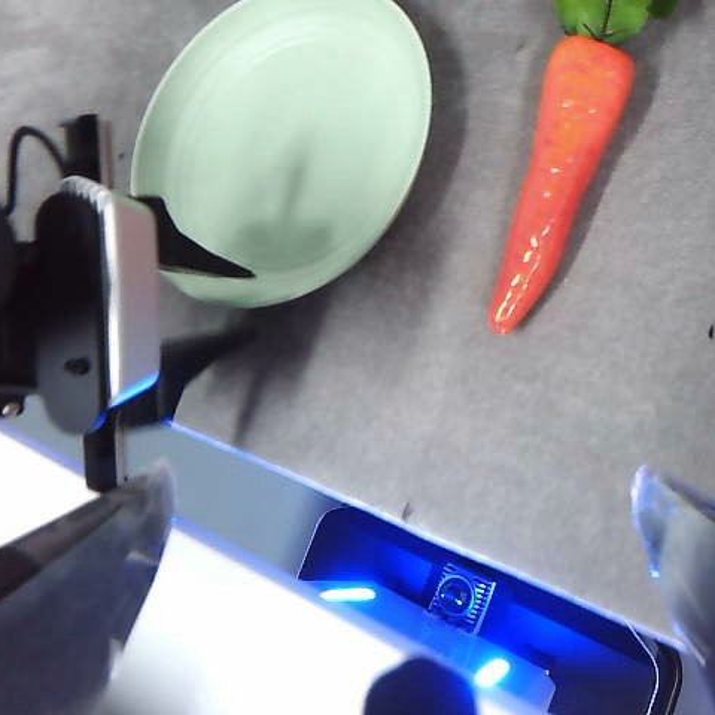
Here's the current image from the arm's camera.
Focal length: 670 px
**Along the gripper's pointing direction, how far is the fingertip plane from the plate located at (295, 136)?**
About 0.317 meters

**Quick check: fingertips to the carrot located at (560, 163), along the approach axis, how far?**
About 0.201 meters

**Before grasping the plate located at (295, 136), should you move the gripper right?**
No

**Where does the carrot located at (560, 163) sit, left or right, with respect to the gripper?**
Right

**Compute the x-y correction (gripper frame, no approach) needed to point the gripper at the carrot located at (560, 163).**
Right 0.069 meters, up 0.043 meters

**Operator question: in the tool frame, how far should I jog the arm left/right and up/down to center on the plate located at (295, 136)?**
Left 0.069 meters, up 0.049 meters

